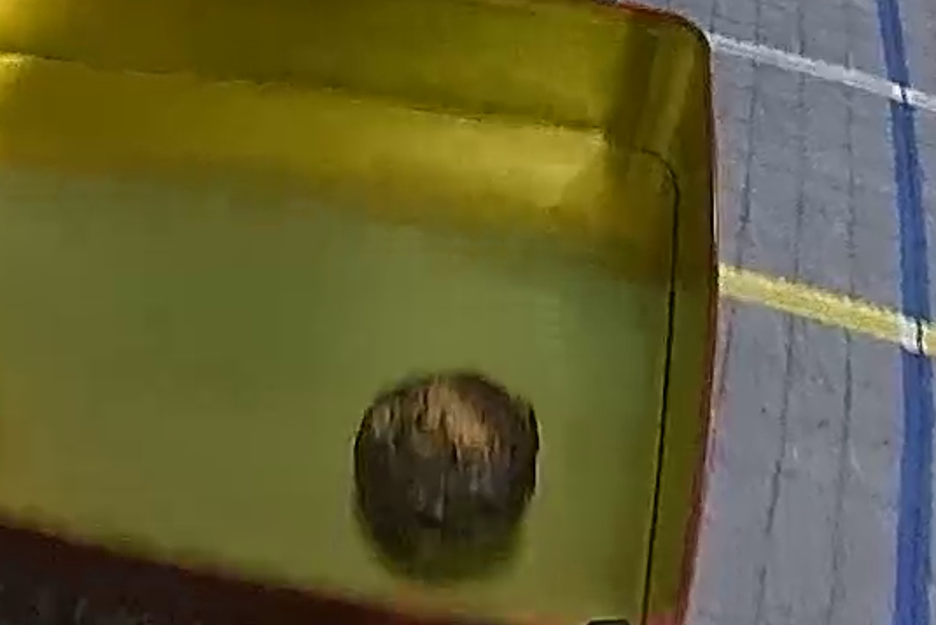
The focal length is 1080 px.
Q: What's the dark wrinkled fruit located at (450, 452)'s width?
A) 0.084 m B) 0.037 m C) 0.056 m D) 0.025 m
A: B
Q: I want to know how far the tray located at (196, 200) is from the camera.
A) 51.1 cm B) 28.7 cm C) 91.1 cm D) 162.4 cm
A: B
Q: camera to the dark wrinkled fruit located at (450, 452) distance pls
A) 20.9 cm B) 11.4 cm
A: A
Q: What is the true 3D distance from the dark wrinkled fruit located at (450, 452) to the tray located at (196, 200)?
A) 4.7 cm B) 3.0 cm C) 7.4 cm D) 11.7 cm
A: D
